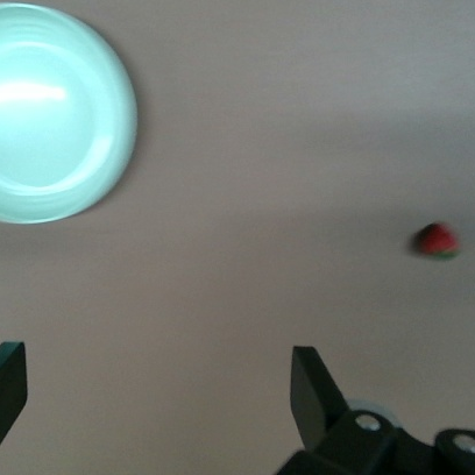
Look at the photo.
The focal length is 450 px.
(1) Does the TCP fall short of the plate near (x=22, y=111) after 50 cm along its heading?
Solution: no
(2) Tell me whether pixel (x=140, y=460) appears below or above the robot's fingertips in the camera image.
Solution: In the camera image, pixel (x=140, y=460) is below the robot's fingertips.
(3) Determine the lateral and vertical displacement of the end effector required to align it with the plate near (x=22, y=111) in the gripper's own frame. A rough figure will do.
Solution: Aligning the claw with the plate near (x=22, y=111) in the gripper's frame takes 0.15 m left and 0.12 m up.
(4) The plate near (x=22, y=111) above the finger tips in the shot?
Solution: Yes.
